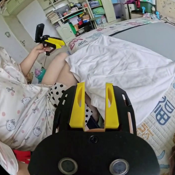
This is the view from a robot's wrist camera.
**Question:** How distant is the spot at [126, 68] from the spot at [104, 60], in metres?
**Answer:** 0.146 metres

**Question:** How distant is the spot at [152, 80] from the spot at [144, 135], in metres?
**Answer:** 0.236 metres

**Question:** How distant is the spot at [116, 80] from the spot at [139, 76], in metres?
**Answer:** 0.112 metres

